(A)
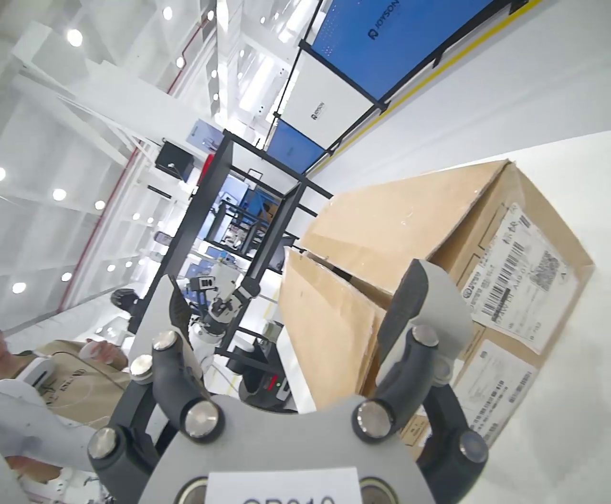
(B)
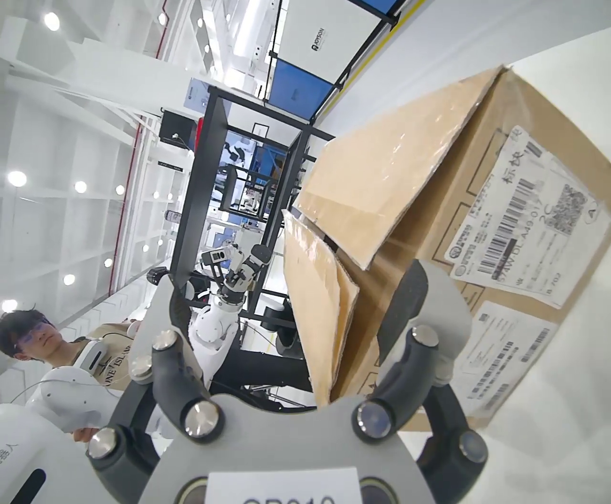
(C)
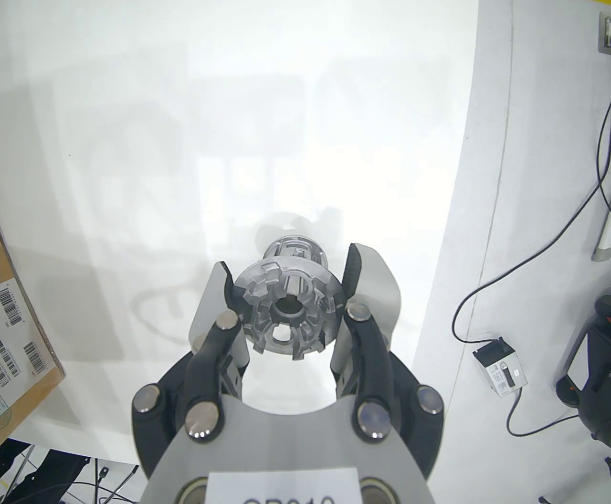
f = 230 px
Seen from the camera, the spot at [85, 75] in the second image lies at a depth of 281 centimeters.
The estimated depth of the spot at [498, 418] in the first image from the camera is 20 centimeters.
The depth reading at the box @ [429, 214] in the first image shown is 19 centimeters.
